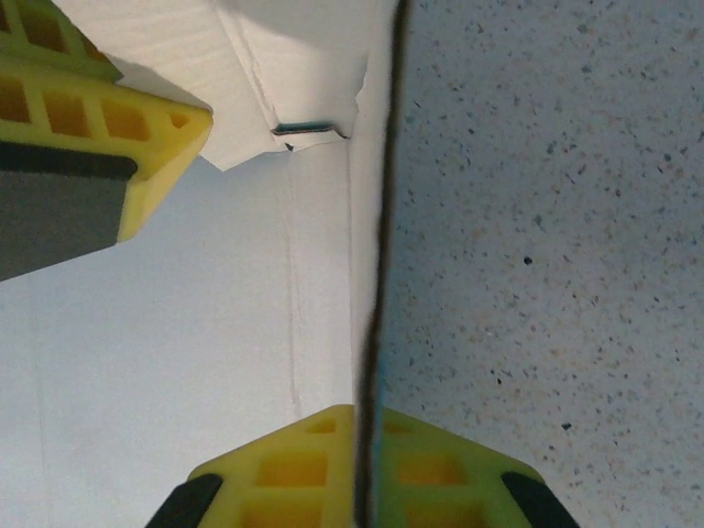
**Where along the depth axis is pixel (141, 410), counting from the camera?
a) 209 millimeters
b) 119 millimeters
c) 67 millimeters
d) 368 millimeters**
a

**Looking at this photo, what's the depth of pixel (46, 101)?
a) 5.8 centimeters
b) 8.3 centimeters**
b

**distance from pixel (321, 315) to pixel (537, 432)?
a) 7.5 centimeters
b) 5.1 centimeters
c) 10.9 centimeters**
c

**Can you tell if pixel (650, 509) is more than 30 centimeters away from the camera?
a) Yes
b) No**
b

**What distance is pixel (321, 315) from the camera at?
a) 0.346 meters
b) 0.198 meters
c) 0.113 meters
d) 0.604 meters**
b

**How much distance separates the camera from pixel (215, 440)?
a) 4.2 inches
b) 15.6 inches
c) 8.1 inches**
c

